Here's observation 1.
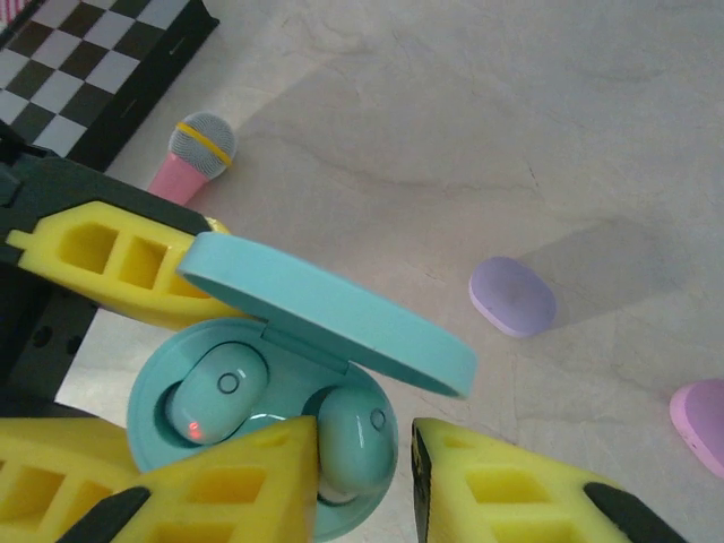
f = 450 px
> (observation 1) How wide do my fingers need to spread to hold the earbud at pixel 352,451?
0.016 m
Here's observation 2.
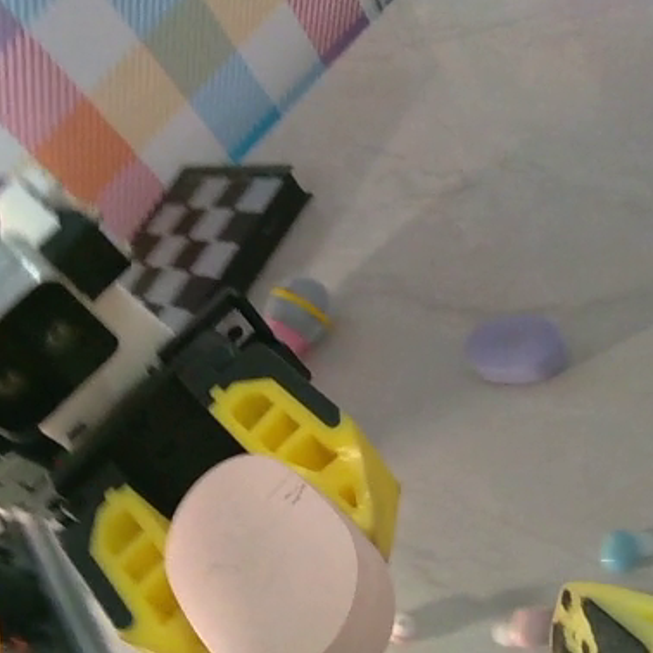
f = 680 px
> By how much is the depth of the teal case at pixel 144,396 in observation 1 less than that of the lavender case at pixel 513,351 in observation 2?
0.334 m
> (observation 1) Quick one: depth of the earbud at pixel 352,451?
0.084 m
